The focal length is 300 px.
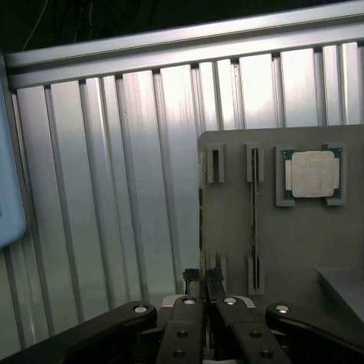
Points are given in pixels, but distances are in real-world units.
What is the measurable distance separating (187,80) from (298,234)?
19.1 centimetres

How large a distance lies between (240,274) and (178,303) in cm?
21.3

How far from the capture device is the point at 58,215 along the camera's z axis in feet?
1.087

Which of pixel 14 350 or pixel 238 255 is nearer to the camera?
pixel 238 255

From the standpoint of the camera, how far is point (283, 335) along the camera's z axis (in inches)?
3.74

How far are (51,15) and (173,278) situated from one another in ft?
3.984

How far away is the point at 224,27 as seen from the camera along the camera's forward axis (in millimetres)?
293

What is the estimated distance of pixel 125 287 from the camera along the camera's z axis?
1.083 feet

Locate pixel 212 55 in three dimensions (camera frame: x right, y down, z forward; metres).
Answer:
(0.031, -0.127, 0.298)

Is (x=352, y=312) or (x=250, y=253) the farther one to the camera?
(x=250, y=253)

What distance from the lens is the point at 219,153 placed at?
0.277 m

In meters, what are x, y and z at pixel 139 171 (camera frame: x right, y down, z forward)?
(-0.045, -0.011, 0.317)

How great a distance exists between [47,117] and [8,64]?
69mm

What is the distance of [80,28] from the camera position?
1.133 meters

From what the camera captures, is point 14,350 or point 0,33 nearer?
point 14,350

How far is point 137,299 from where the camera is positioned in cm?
33.0

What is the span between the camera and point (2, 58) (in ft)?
1.008

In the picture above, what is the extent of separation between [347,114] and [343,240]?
0.123m

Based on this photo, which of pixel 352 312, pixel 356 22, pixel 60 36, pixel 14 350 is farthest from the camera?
pixel 60 36

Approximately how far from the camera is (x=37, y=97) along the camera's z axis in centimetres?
32.2

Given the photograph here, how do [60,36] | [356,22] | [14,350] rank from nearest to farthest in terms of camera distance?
[356,22]
[14,350]
[60,36]

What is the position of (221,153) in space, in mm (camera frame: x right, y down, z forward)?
(37, -27, 277)

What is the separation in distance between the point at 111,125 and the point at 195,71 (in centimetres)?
10.4
